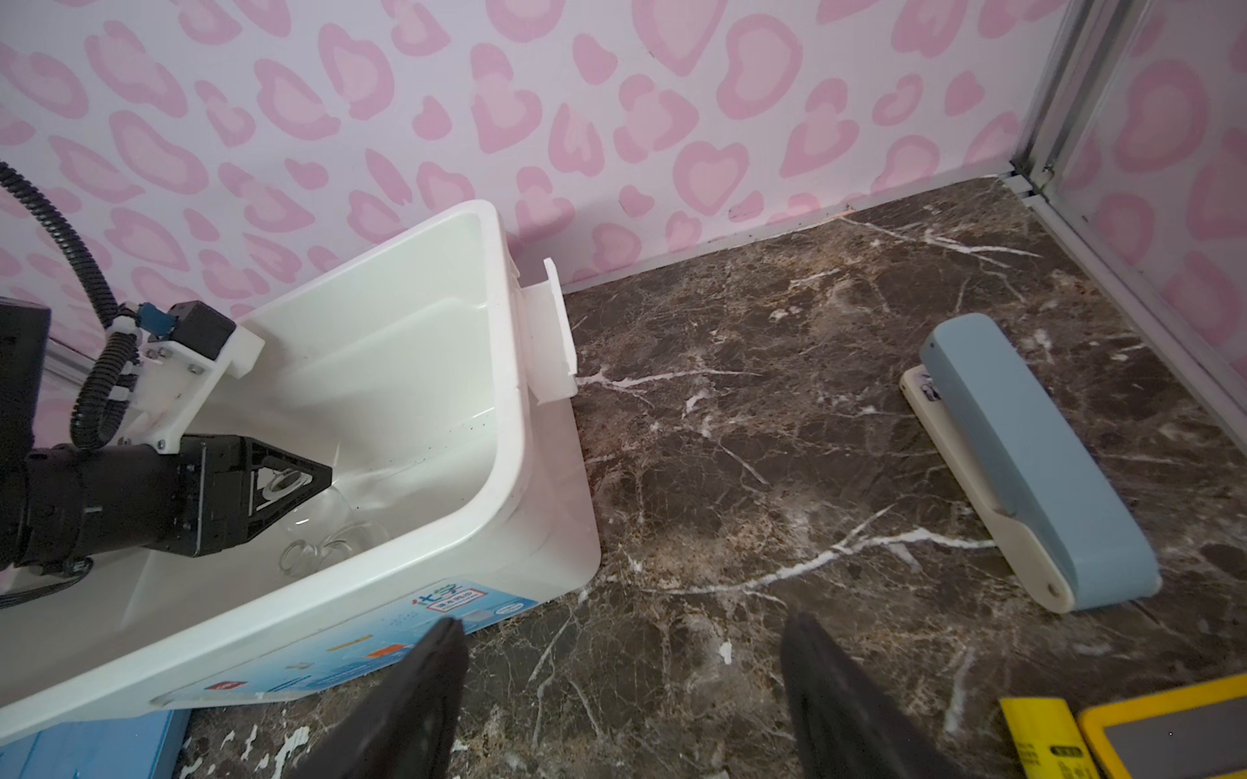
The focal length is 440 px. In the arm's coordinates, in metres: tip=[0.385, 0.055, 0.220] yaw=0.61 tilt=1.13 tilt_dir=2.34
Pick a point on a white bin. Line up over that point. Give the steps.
White bin: pixel (413, 382)
Spot straight below the gripper: (735, 699)
Gap right in the image ≈ -0.236 m
Gap up in the image ≈ 0.224 m
Image right, in the arm's axes = (cos(yaw), sin(yaw)) = (cos(0.61), sin(0.61)) = (0.820, 0.573)
Image up, in the arm's axes = (-sin(yaw), cos(yaw)) = (-0.573, 0.820)
Move = gap right × image right + gap up × image up = -0.236 × (0.820, 0.573) + 0.224 × (-0.573, 0.820) = (-0.322, 0.048) m
Target = tip + move = (0.385, 0.055) + (-0.322, 0.048) = (0.063, 0.103) m
Distance to move = √((-0.322)² + 0.048²) = 0.326 m
Lined up before moving (within 0.02 m)? 0.326 ≥ 0.02, so no
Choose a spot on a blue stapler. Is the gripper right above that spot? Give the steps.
Blue stapler: pixel (1067, 533)
Spot straight below the gripper: (735, 699)
Gap right in the image ≈ 0.169 m
Gap up in the image ≈ 0.054 m
Image right, in the arm's axes = (cos(yaw), sin(yaw)) = (cos(0.61), sin(0.61)) = (0.820, 0.573)
Image up, in the arm's axes = (-sin(yaw), cos(yaw)) = (-0.573, 0.820)
Move = gap right × image right + gap up × image up = 0.169 × (0.820, 0.573) + 0.054 × (-0.573, 0.820) = (0.108, 0.141) m
Target = tip + move = (0.385, 0.055) + (0.108, 0.141) = (0.493, 0.196) m
Distance to move = √(0.108² + 0.141²) = 0.178 m
Lined up (within 0.02 m)? 0.178 ≥ 0.02, so no
